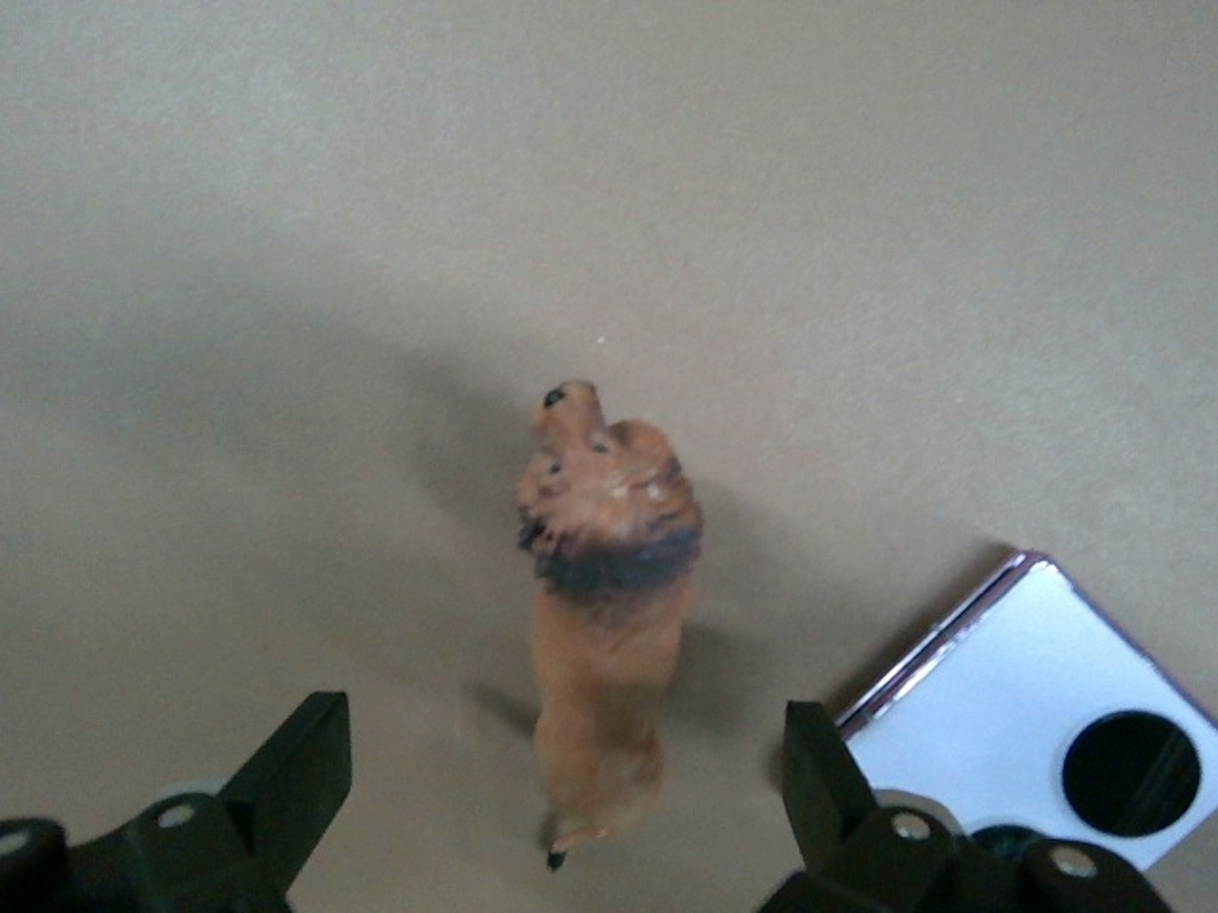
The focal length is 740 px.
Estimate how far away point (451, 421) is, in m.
0.184
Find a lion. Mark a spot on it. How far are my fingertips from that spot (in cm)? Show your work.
Where the fingertips would meet: pixel (568, 743), depth ≈ 16.4 cm
Lion: pixel (611, 514), depth ≈ 11.1 cm
Ahead = object depth − fingertip depth = 11.1 − 16.4 = -5.3 cm
Right of the fingertips ≈ 1.0 cm
Down from the fingertips ≈ -5.5 cm
Distance = √(ahead² + right² + down²) = √((-5.3)² + 1.0² + (-5.5)²) = 7.7 cm
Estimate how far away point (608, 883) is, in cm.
19.4
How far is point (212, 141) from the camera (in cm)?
18.0
